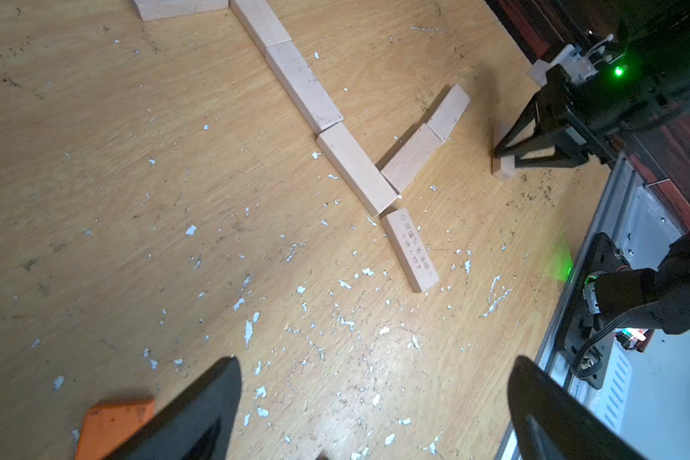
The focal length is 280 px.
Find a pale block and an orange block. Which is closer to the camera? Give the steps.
Pale block: at (355, 165), depth ≈ 27.0 cm
Orange block: at (114, 420), depth ≈ 15.6 cm
Depths: 15.6 < 27.0
Closer to the camera: orange block
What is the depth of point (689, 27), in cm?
21.2
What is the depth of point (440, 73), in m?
0.382
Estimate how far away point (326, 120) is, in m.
0.269
